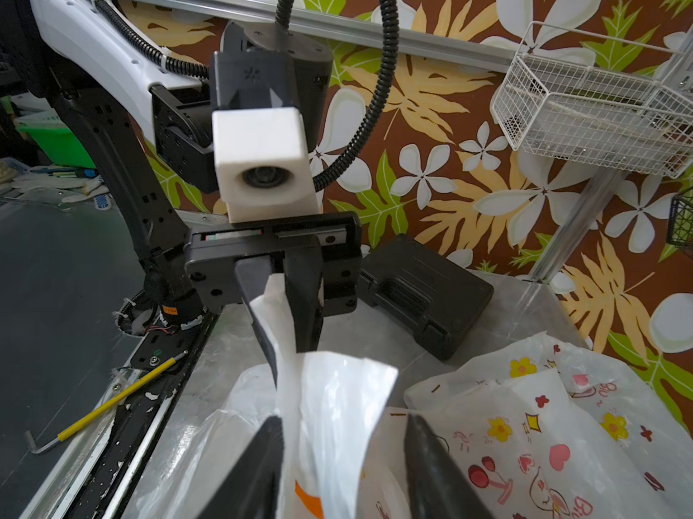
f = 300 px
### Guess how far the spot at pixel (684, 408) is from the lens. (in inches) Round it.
approx. 18 inches

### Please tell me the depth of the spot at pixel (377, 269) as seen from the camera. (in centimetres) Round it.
approx. 59 centimetres

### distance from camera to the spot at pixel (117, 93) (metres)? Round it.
approx. 0.27 metres

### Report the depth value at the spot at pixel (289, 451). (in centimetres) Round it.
approx. 8 centimetres

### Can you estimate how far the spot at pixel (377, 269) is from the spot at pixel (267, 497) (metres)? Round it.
approx. 0.54 metres

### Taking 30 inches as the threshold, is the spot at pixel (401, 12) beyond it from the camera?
no

